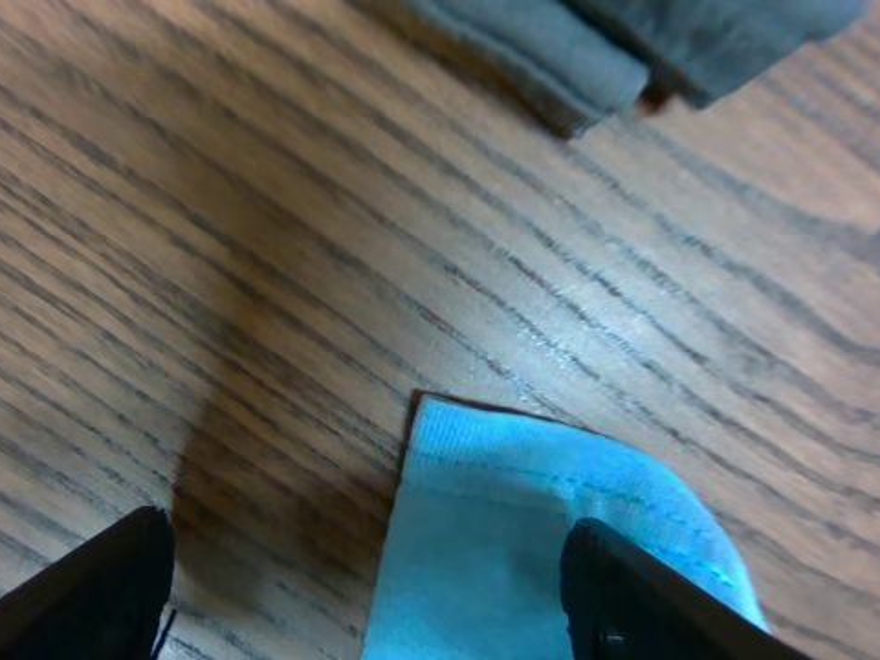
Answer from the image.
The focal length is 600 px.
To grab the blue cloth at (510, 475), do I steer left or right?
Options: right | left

right

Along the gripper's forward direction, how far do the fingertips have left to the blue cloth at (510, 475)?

1.0 centimeters

